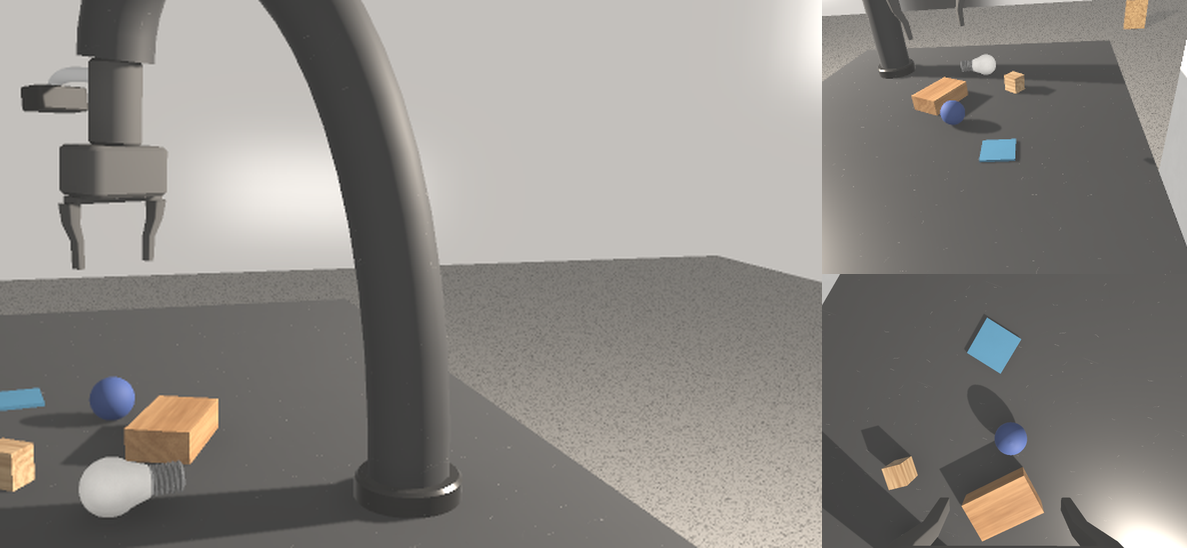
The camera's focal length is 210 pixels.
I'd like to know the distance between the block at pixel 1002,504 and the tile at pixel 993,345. 21.1 cm.
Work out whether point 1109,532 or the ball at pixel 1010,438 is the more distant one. Point 1109,532.
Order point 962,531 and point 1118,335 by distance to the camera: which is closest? Point 1118,335.
